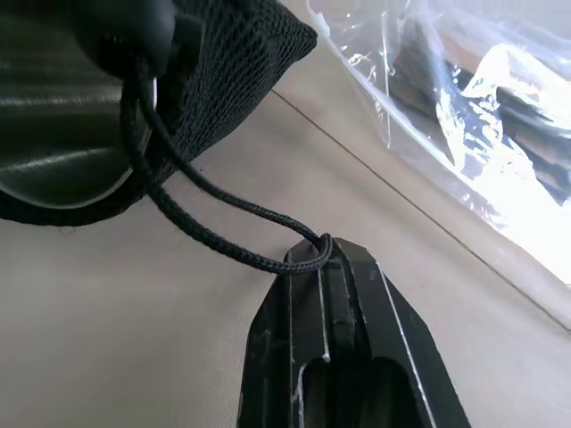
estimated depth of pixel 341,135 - 0.188m
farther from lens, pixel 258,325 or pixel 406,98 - pixel 406,98
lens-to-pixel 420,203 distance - 0.168m
